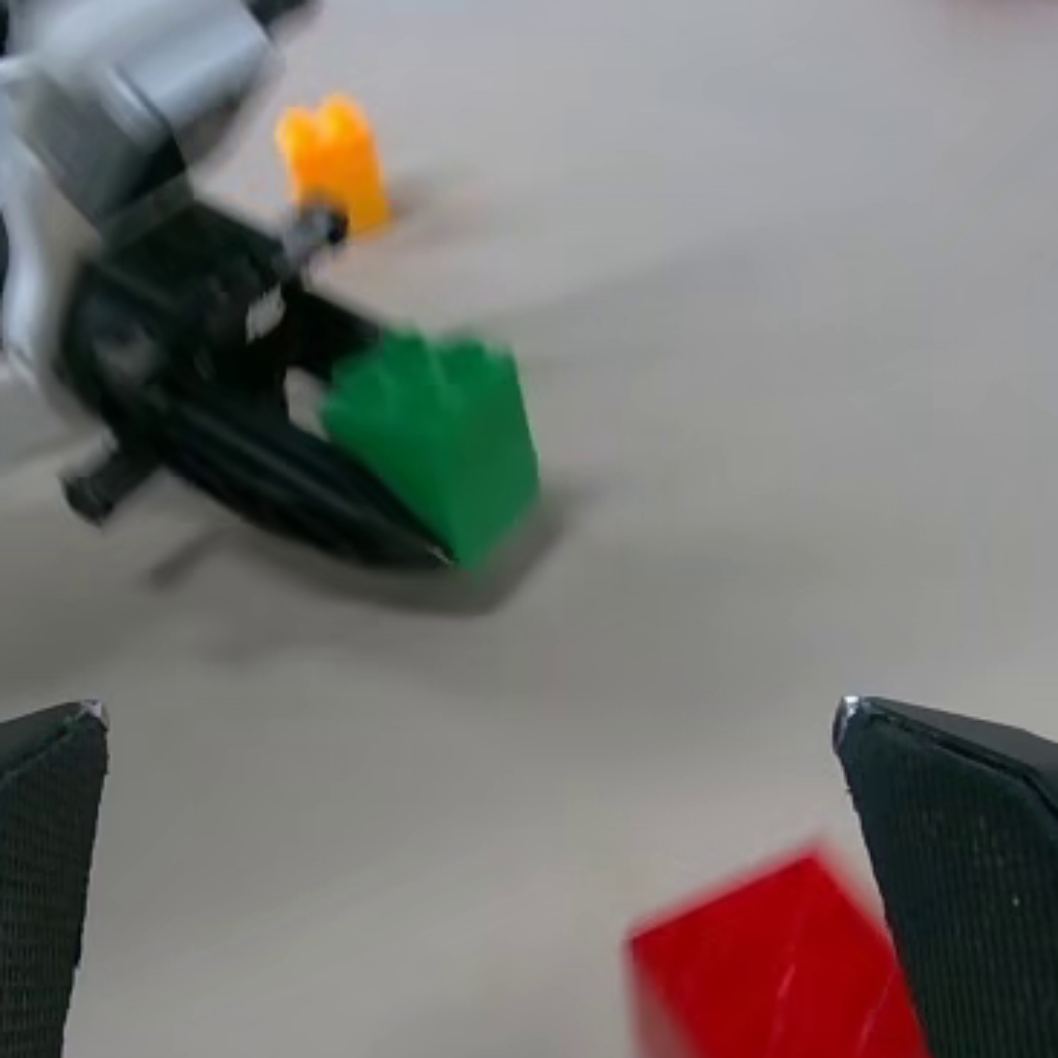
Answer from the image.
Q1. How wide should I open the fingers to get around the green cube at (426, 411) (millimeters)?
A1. Close to 50 mm.

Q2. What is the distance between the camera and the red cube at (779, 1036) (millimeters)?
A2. Depth: 135 mm.

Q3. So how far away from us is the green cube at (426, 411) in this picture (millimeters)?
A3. 238 mm, roughly.

